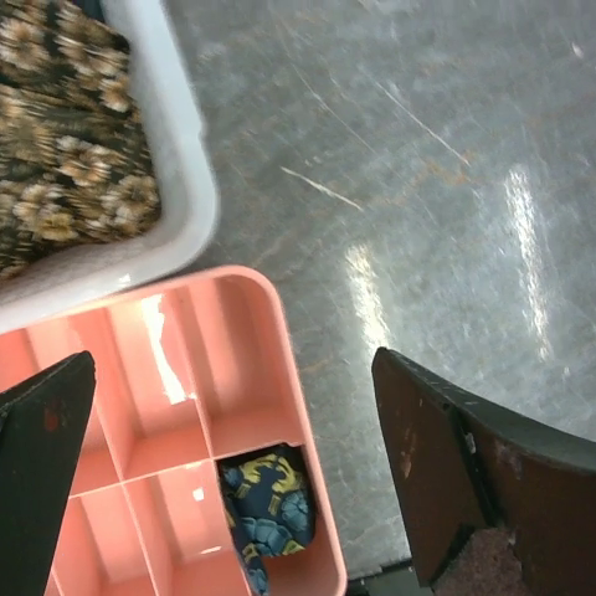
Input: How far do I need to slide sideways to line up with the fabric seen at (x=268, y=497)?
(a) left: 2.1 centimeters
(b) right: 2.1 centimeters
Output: (b) right: 2.1 centimeters
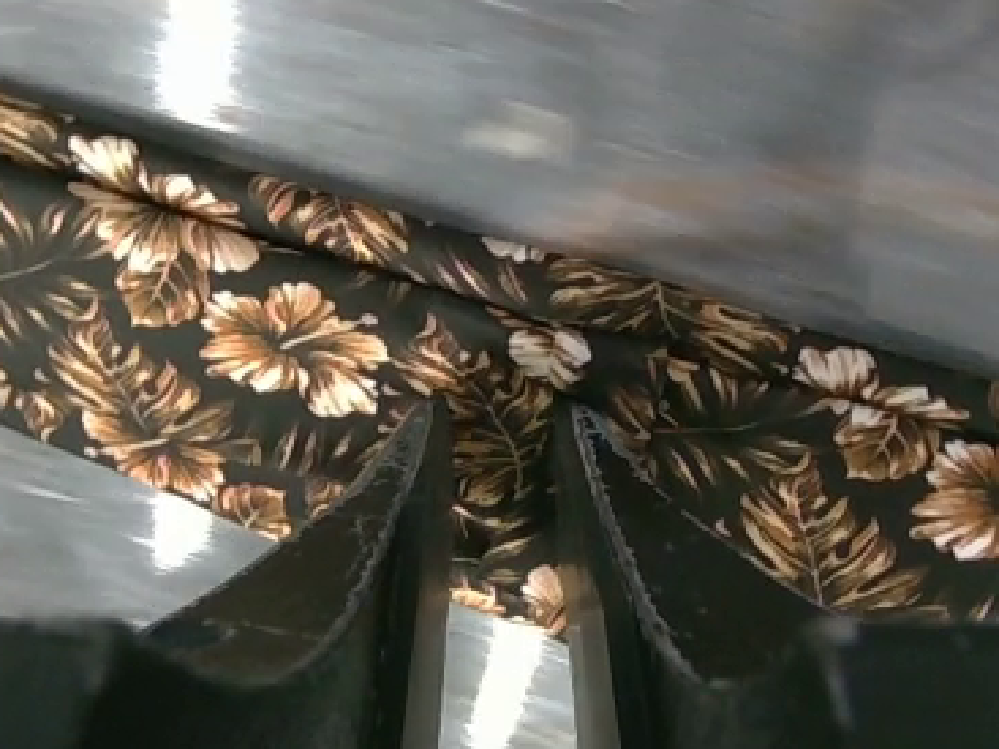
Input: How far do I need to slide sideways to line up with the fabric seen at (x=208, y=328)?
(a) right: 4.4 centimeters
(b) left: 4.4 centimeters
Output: (b) left: 4.4 centimeters
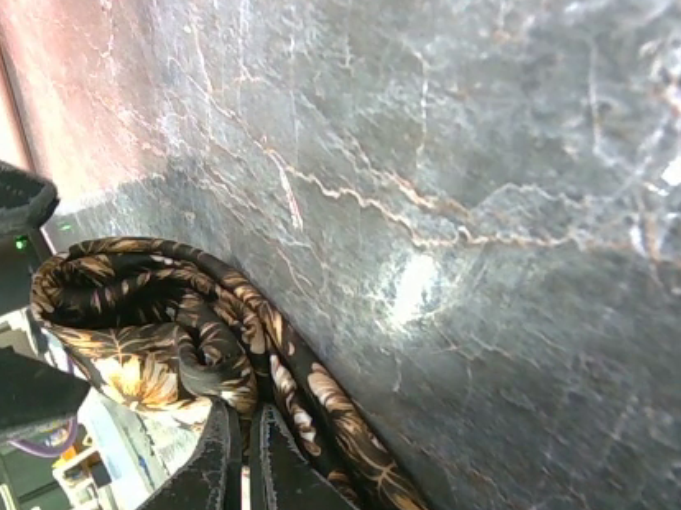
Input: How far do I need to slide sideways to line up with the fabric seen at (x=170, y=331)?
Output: Left: 1.8 centimeters.
